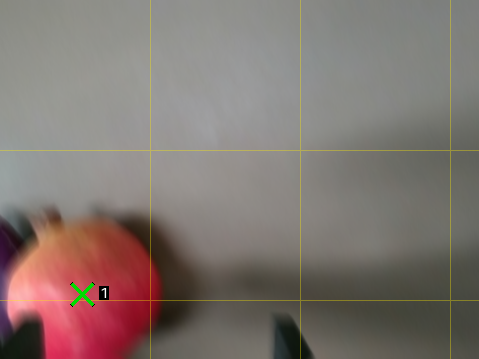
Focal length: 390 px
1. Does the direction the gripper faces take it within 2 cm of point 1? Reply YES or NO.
NO
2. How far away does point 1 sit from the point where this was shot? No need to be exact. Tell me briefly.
Estimated at 18 cm.
